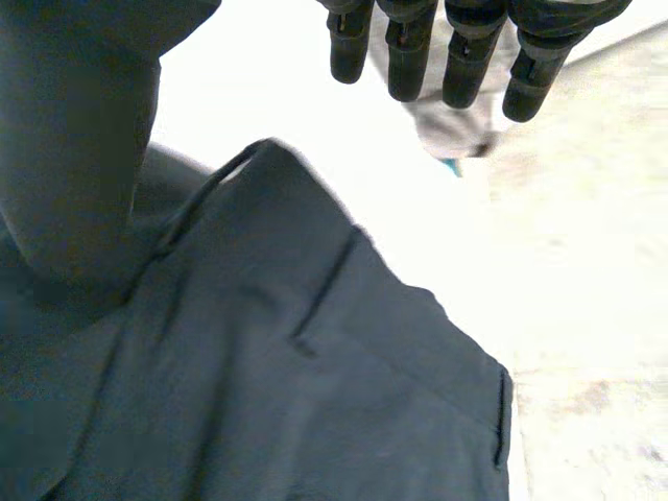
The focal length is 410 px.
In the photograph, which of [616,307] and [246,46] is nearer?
[246,46]

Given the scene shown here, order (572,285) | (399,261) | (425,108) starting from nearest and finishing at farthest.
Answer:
1. (399,261)
2. (425,108)
3. (572,285)

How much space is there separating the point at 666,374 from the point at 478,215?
0.325 m

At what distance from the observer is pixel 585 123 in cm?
71.6

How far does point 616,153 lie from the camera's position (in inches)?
26.06

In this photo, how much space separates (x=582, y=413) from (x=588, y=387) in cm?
3.6

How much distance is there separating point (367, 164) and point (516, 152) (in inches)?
20.07

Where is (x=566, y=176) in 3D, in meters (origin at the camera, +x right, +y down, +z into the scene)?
(0.403, -0.120, 0.698)

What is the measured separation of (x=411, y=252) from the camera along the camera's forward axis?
1.386 feet

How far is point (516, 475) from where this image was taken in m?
0.531

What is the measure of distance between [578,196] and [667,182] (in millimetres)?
114

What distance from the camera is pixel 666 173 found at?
605 millimetres

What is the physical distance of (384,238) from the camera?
0.383 metres

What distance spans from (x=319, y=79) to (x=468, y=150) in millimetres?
278

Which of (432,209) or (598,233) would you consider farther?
(598,233)

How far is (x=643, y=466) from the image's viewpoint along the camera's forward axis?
493 millimetres

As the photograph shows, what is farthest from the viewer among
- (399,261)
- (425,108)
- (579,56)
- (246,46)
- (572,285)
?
(579,56)

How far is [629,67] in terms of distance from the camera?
70.8 centimetres

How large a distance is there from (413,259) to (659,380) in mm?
378

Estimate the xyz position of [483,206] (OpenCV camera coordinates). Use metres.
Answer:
(0.275, -0.073, 0.736)

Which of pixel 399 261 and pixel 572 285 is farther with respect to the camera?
pixel 572 285

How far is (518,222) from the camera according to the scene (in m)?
0.720

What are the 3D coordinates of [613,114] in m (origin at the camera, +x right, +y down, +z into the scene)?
(0.481, -0.226, 0.693)
